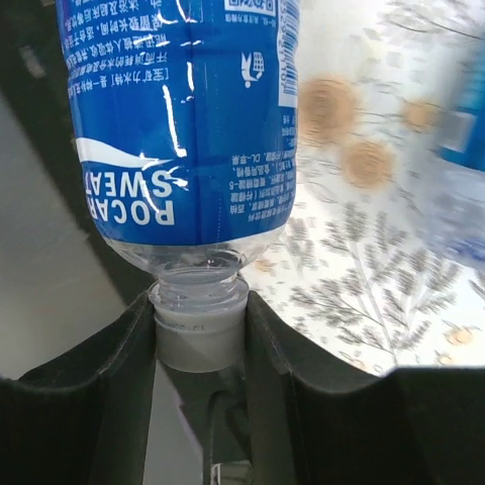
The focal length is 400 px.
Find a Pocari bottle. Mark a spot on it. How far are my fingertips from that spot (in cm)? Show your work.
Where the fingertips would meet: at (201, 298), depth ≈ 14.9 cm
Pocari bottle: at (183, 85), depth ≈ 9.0 cm
Forward = object depth - fingertip depth = 9.0 - 14.9 = -5.9 cm
Right of the fingertips ≈ -0.4 cm
Down from the fingertips ≈ -5.6 cm
Total distance = √(forward² + right² + down²) = √((-5.9)² + (-0.4)² + (-5.6)²) = 8.1 cm
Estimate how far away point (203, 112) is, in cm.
9.2
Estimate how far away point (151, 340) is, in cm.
11.9
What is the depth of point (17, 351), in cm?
47.6
